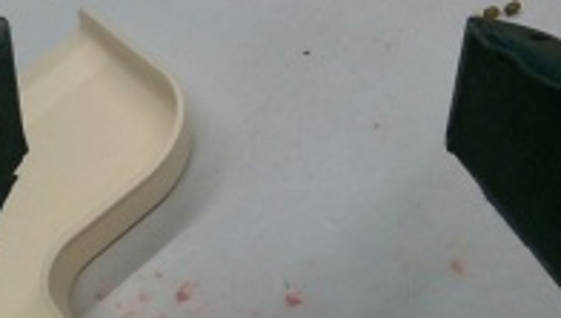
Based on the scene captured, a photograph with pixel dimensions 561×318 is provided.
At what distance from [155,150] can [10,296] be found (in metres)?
0.068

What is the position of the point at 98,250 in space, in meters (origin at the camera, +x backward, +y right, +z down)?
(-0.196, -0.058, 0.029)

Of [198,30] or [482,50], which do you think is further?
[198,30]

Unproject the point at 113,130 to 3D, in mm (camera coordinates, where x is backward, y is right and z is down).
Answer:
(-228, -63, -11)

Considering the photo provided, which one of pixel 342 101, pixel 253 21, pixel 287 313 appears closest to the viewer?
pixel 287 313

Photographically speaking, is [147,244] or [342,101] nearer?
[147,244]

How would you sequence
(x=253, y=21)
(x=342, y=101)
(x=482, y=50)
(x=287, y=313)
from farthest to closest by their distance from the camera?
(x=253, y=21)
(x=342, y=101)
(x=287, y=313)
(x=482, y=50)

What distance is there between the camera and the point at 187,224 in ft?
0.662

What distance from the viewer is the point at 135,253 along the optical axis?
0.652 ft

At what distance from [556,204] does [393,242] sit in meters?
0.097

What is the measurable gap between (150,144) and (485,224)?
0.112 m

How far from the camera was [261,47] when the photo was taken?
0.244m

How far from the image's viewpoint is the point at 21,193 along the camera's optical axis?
0.714ft

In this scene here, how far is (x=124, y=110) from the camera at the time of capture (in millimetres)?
233

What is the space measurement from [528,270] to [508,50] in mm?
95

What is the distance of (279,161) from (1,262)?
9.9cm

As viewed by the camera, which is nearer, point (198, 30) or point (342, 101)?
point (342, 101)

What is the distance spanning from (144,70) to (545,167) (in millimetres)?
165

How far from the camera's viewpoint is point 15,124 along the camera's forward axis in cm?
10.3

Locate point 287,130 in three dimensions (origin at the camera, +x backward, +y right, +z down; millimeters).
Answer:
(-218, 2, -10)

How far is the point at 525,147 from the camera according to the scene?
0.320 feet

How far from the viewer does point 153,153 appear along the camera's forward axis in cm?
21.8

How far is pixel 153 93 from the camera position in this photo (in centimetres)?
22.8
